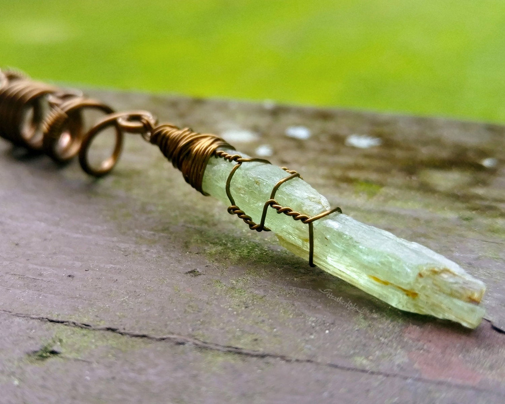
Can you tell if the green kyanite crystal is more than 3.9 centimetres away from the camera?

Yes.

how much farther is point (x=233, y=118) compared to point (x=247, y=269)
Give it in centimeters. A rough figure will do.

4

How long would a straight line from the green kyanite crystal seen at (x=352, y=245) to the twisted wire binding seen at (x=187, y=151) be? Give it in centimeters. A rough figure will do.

3

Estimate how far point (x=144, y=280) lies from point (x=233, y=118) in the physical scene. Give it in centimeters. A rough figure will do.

5

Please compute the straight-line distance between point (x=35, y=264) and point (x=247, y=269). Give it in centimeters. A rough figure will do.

3

